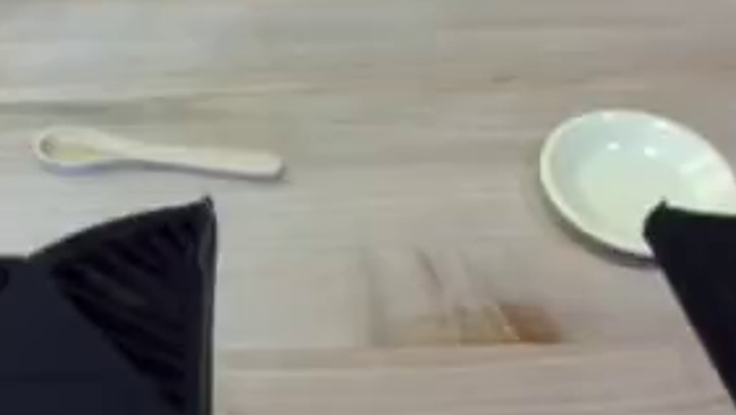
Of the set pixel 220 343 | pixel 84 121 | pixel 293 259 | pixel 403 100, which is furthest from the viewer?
pixel 403 100

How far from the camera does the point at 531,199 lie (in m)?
0.421

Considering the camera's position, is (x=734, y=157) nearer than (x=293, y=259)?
No

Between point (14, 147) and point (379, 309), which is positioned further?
point (14, 147)

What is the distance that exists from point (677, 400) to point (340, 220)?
0.141m

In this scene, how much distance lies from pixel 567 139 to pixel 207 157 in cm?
15.8

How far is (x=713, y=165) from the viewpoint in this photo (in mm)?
429

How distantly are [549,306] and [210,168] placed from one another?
150 mm

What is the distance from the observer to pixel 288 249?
0.390 meters

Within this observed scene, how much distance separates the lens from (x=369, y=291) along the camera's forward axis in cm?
38.2

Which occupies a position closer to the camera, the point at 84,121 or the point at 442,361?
the point at 442,361

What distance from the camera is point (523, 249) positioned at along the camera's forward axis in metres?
0.403

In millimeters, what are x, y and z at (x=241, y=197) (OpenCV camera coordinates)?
(-55, -4, 406)

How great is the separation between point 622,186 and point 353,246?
0.391 feet

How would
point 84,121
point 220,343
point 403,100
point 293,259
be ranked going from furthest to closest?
point 403,100
point 84,121
point 293,259
point 220,343

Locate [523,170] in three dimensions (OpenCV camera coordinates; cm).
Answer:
(6.6, -1.6, 43.0)

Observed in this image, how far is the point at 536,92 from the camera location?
463 millimetres

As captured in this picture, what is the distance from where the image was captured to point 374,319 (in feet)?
1.227

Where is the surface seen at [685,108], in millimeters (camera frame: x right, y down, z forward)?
(144, -46, 465)

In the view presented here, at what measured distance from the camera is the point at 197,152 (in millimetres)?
414

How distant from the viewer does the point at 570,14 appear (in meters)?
0.503

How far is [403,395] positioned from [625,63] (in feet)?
0.715

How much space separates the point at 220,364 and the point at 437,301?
89mm
